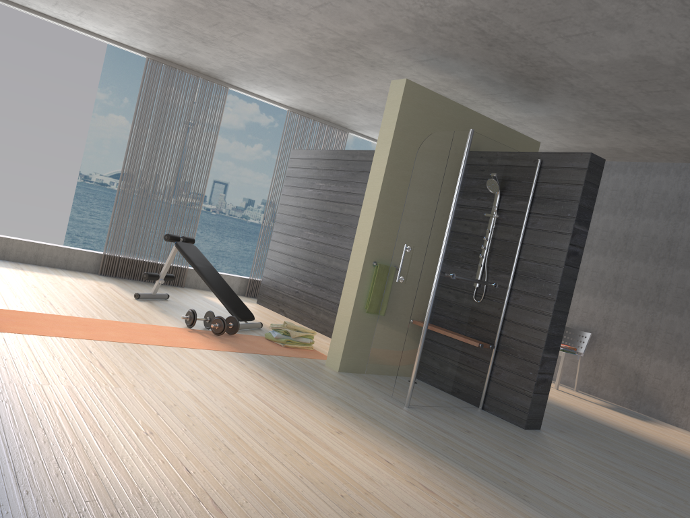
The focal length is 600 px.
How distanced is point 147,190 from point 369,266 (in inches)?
149

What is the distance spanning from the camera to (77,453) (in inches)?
94.4

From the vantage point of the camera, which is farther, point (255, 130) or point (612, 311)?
point (255, 130)

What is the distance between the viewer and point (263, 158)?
121ft

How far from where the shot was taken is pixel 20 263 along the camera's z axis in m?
6.87

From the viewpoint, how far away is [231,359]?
15.1 ft

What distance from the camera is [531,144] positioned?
19.7 ft

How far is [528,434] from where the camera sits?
4423mm

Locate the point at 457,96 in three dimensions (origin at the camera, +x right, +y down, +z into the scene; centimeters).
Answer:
(113, -164, 604)

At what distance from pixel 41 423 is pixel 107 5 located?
451 centimetres

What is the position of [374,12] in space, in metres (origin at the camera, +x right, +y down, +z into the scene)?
(0.22, -1.81, 4.39)

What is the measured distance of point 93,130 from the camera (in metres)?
35.7

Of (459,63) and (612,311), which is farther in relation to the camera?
(612,311)

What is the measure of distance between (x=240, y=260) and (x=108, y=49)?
14723 mm

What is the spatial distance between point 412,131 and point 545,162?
112 centimetres

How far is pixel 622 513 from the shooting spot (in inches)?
125

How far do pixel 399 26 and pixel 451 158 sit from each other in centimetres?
110

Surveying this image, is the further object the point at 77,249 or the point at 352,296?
the point at 77,249

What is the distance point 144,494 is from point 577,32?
371 cm

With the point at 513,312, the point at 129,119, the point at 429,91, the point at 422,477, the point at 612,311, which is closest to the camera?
the point at 422,477

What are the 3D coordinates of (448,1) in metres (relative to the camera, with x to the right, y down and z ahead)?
(0.68, -1.69, 3.93)

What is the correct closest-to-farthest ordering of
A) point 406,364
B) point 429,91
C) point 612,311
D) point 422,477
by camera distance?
1. point 422,477
2. point 406,364
3. point 429,91
4. point 612,311

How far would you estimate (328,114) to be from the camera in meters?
8.33
